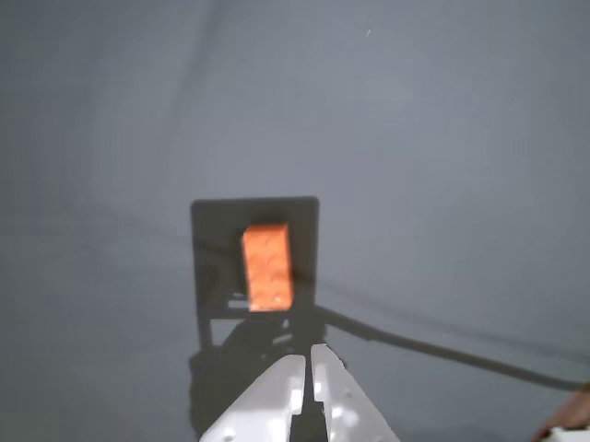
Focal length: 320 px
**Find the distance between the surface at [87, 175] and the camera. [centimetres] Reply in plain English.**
The scene depth at the surface at [87, 175] is 15.4 cm.

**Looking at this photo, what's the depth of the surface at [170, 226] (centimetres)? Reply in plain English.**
The surface at [170, 226] lies at roughly 15.4 cm from the camera.

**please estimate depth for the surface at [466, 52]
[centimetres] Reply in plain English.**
The depth of the surface at [466, 52] is 11.6 cm.

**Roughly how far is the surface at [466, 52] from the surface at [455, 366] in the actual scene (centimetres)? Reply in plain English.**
The segment joining the surface at [466, 52] and the surface at [455, 366] has a length of 13.1 cm.

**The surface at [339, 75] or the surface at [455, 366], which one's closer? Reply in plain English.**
Between the surface at [455, 366] and the surface at [339, 75], the one that comes first in depth is the surface at [339, 75].

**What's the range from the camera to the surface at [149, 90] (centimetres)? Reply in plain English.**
From where the picture was taken, the surface at [149, 90] is about 13.9 cm away.

